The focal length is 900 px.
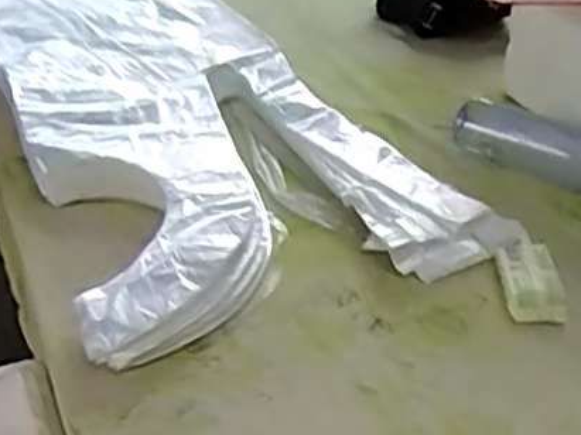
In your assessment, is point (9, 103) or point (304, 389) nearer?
point (304, 389)

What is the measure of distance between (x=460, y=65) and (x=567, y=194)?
0.36 meters

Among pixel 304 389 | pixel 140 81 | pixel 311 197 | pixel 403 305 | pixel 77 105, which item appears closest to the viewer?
pixel 304 389

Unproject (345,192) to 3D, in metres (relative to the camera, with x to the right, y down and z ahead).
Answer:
(0.051, -0.023, 0.833)

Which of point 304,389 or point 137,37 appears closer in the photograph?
point 304,389

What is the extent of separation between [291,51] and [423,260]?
2.074 ft

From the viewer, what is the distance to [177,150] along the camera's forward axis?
0.87 m

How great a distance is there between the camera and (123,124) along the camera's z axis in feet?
3.03

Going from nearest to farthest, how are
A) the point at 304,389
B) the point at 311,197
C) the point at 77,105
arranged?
the point at 304,389, the point at 311,197, the point at 77,105

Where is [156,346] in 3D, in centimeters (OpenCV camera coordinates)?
(-9.8, 9.5, 67.1)

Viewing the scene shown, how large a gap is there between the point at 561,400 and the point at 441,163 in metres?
0.41

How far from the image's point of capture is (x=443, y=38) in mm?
1235

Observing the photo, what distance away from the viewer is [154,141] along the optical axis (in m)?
0.90

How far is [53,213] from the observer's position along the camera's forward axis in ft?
2.90

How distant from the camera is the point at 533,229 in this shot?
80.9 centimetres

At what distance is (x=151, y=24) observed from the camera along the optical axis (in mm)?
1198

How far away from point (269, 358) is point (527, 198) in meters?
0.34

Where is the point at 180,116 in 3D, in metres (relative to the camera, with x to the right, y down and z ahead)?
(-0.113, -0.105, 0.941)

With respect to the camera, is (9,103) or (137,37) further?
(137,37)

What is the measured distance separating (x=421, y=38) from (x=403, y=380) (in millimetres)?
734

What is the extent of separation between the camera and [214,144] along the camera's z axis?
0.88 meters

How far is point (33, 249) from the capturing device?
35.69 inches

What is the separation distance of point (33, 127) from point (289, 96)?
0.916ft
